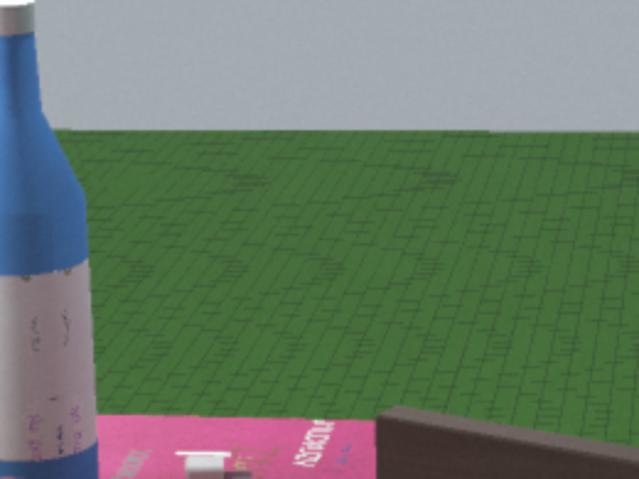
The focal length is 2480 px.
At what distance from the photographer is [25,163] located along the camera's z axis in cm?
139.8

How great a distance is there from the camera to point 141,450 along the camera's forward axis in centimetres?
156.3

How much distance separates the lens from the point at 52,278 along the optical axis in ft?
4.62

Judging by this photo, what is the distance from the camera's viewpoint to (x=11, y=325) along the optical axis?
140.8 centimetres
